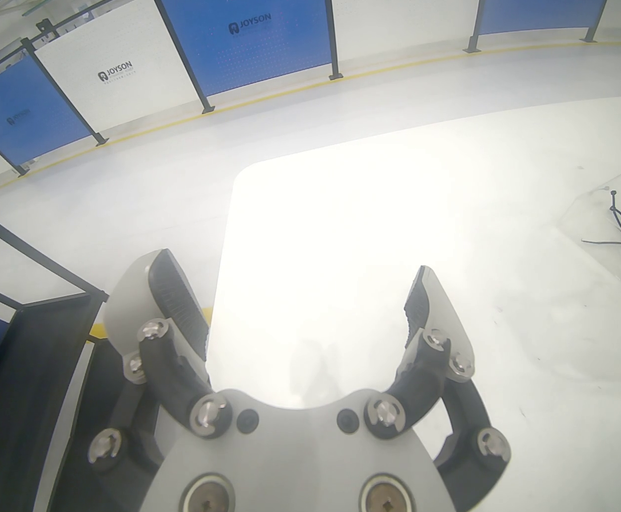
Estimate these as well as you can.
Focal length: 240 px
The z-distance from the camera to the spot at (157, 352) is 7.2 cm.
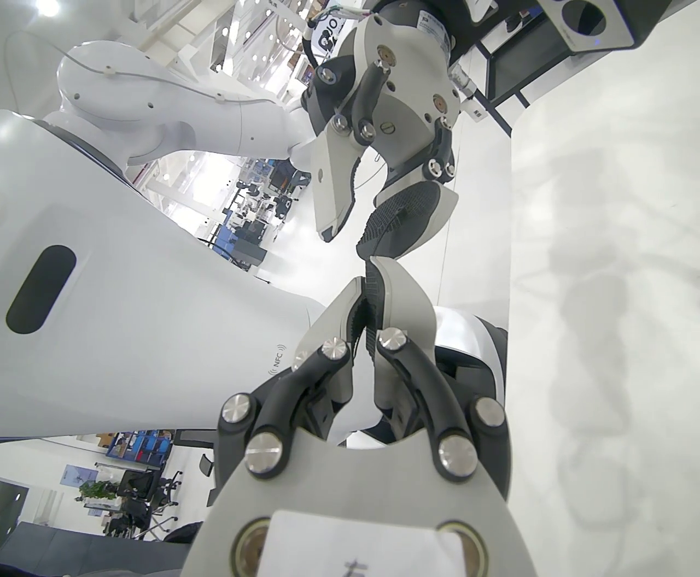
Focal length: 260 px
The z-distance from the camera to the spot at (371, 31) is 11.9 cm.
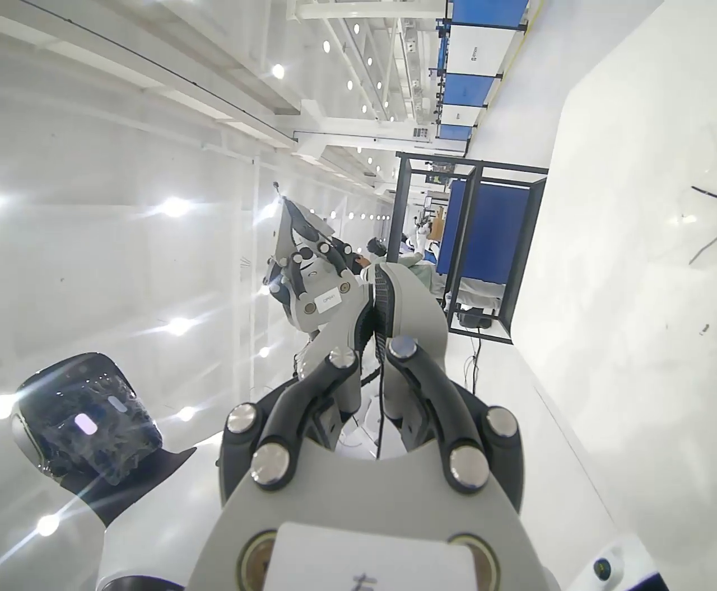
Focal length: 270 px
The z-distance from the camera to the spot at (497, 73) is 431.1 cm.
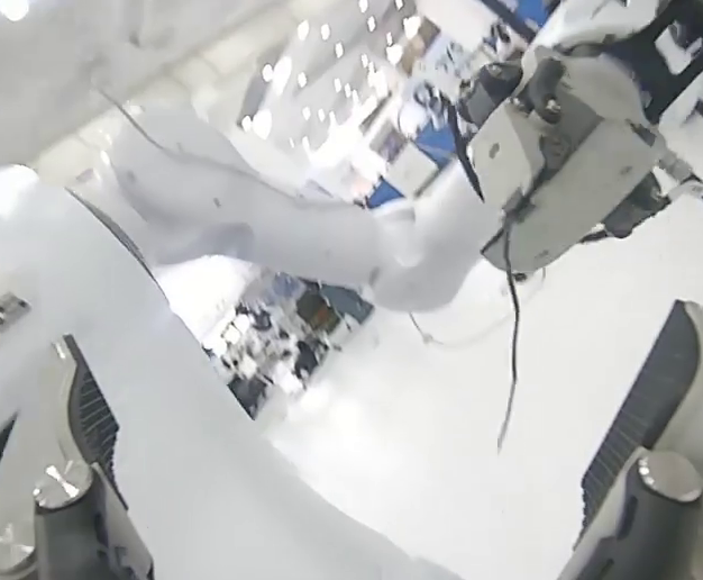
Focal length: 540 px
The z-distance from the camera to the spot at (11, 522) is 8.1 cm.
